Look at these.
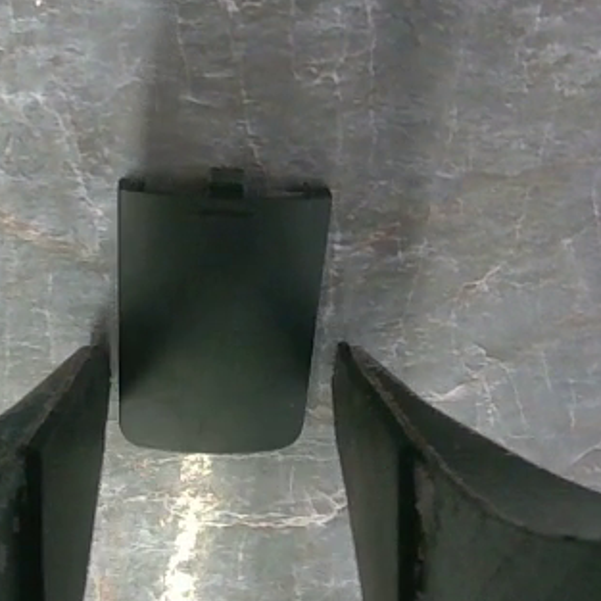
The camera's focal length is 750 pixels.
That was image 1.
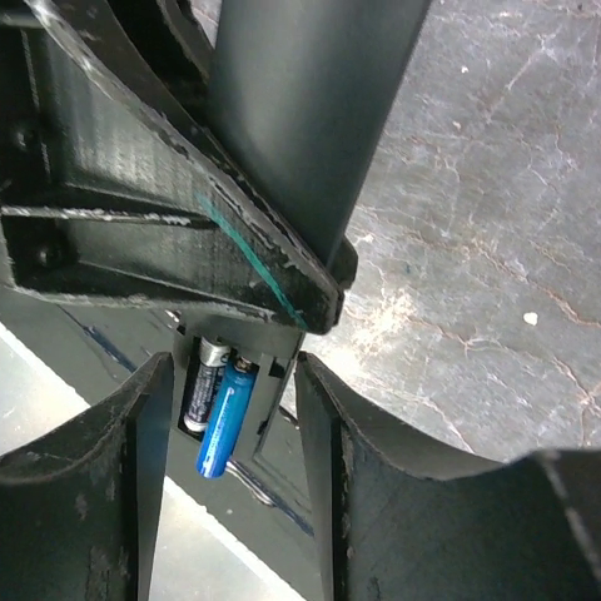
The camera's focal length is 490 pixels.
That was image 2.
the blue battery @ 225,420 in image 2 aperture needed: 0.4 in.
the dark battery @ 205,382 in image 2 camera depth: 5.9 in.
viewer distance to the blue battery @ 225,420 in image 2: 6.0 in.
